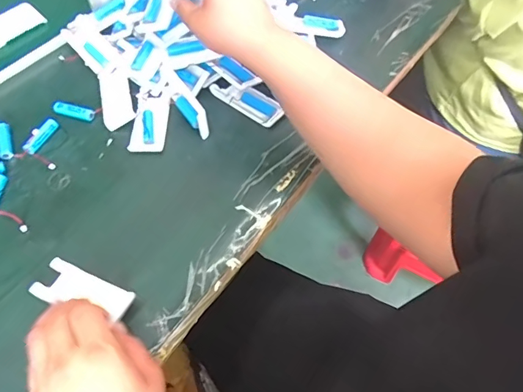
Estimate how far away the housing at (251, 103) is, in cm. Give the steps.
Edges: (213, 83), (277, 121)
Actual span: about 9.5 cm
Apparent span = sqrt((277 - 213)^2 + (121 - 83)^2) = 74 px
Focal length: about 440 px
Distance = focal length * actual span / apparent span = 440 * 9.5 / 74 = 56.5 cm
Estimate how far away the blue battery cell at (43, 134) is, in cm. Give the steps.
Edges: (54, 119), (25, 151)
Actual span: about 5.2 cm
Apparent span = sqrt((54 - 25)^2 + (151 - 119)^2) = 43 px
Distance = focal length * actual span / apparent span = 440 * 5.2 / 43 = 53.2 cm
